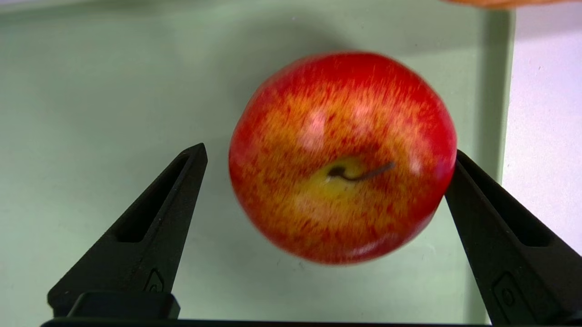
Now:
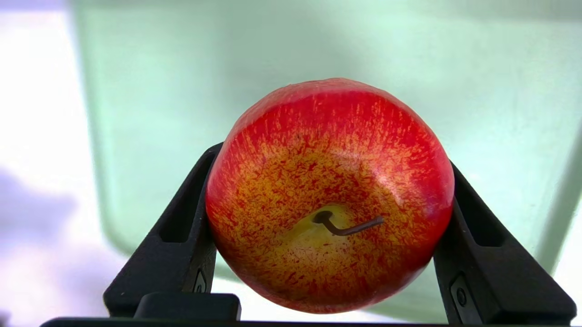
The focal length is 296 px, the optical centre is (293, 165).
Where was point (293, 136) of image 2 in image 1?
moved
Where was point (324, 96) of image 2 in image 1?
moved
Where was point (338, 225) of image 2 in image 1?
moved
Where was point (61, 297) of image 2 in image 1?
out of view
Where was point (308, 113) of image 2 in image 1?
moved
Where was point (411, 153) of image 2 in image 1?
moved
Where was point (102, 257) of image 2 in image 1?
out of view
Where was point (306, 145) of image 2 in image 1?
moved
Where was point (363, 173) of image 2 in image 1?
moved
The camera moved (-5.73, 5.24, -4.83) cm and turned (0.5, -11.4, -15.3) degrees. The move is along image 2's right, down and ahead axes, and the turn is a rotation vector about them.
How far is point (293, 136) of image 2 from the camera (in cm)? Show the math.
Match in image 1: it moved, so can't triangulate
Depth by eye ≈ 7.1 cm
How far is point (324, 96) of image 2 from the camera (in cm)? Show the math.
Match in image 1: it moved, so can't triangulate
Depth by eye ≈ 7.3 cm
